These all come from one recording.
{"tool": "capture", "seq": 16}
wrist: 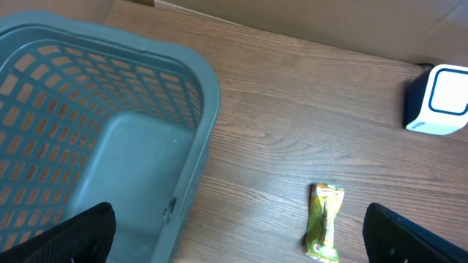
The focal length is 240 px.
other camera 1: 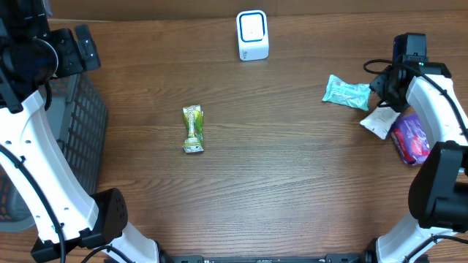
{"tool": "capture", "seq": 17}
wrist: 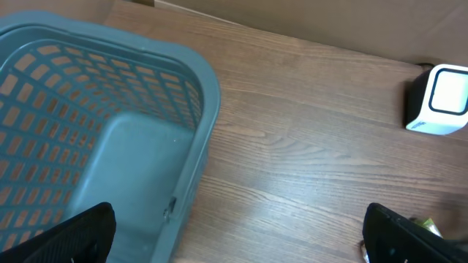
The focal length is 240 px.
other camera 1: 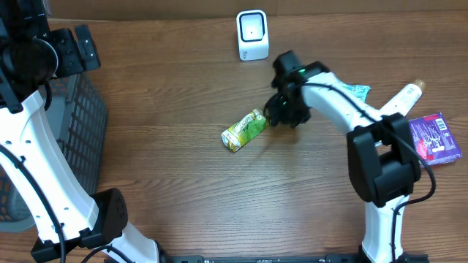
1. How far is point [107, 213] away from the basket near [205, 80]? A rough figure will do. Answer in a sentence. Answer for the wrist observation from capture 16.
The distance is about 18 cm.
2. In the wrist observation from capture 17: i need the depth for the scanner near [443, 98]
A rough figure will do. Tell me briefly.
Close to 46 cm.
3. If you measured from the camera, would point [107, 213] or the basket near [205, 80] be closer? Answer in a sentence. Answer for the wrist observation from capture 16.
Point [107, 213] is nearer.
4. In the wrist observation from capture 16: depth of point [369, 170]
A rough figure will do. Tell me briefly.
Depth: 50 cm.
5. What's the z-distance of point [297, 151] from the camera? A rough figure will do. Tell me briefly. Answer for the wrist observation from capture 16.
Roughly 51 cm from the viewpoint.
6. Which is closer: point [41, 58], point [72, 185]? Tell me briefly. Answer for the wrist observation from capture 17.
Closer: point [41, 58]
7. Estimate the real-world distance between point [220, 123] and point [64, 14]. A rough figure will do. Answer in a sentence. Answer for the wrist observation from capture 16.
That's roughly 44 cm.
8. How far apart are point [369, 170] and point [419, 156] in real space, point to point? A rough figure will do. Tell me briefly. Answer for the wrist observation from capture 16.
About 11 cm, straight-line.
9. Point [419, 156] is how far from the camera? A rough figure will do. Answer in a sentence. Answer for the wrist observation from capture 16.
The depth is 50 cm.
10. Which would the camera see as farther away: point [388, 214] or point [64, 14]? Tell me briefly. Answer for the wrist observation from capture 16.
Looks like point [64, 14].
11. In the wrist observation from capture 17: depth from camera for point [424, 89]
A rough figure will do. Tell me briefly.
About 47 cm from the camera.
